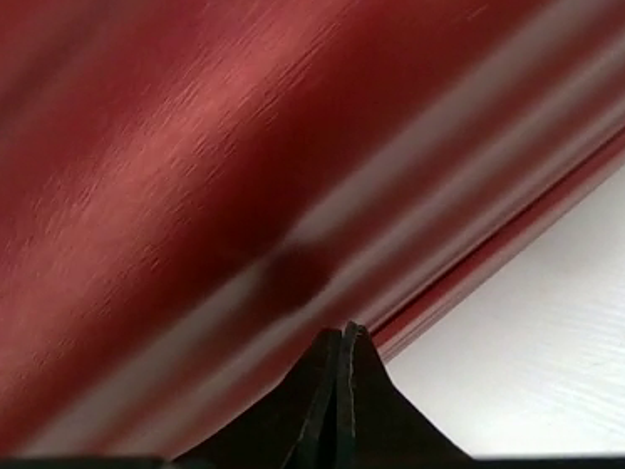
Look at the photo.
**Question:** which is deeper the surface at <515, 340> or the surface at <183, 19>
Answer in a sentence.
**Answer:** The surface at <515, 340> is deeper.

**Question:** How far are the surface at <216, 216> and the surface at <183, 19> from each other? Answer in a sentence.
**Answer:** That's roughly 3.8 cm.

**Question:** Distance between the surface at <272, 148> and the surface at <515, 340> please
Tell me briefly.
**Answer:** Around 21.3 cm, point to point.

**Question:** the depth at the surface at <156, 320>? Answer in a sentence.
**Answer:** It's about 14.4 cm away.

